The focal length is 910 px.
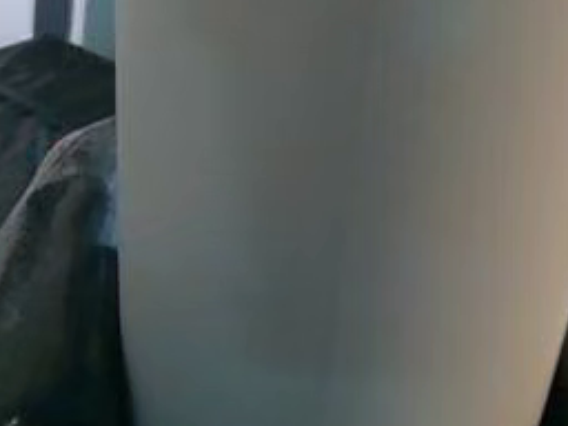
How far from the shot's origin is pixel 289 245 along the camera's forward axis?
5.5 centimetres

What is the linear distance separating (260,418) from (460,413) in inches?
0.50

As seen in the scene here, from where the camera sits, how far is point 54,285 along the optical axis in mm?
63

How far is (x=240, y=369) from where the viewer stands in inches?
2.30

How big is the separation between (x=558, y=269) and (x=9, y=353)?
36 mm

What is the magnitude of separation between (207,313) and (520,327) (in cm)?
2.0

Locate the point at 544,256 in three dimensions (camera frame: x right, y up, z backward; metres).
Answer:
(0.016, -0.003, -0.058)

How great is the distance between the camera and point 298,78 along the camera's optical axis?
5.3 cm

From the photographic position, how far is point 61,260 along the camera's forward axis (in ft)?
0.21

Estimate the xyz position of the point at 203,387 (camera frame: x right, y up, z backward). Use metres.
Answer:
(-0.005, -0.011, -0.060)

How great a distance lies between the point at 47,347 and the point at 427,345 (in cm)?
2.4

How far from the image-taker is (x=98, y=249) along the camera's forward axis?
6.7 cm

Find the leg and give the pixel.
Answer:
(380, 127)

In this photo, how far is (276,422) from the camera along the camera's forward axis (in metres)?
0.06

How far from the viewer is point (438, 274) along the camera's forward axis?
5.5 centimetres
